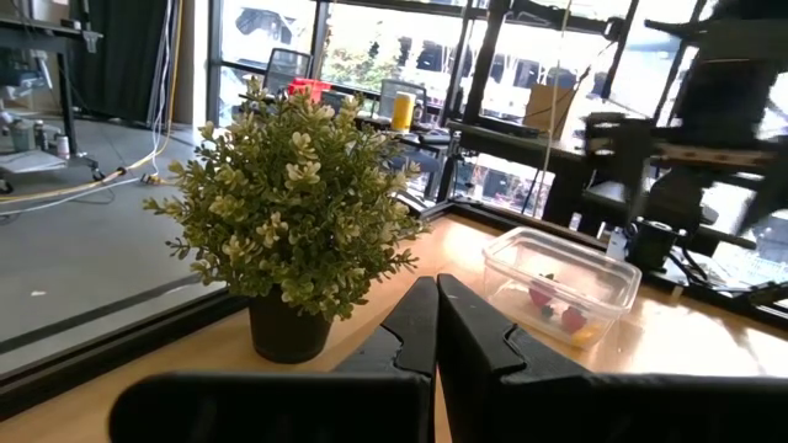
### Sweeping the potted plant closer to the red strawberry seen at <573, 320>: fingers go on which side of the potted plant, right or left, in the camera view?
left

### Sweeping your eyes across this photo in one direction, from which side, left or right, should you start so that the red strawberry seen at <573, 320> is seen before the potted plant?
right

